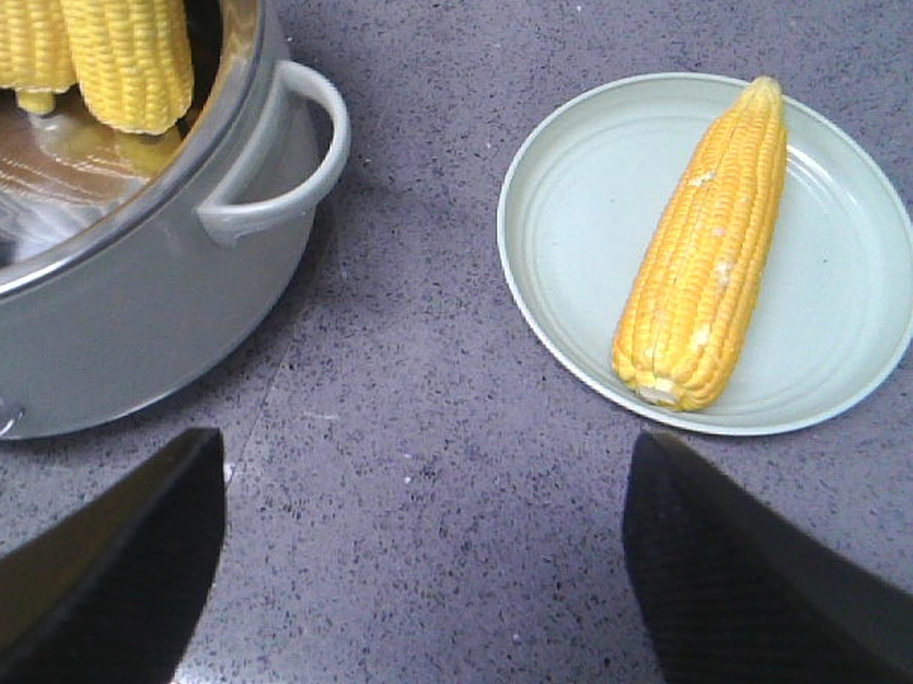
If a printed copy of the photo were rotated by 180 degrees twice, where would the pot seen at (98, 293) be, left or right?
Left.
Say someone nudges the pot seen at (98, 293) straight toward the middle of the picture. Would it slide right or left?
Right.
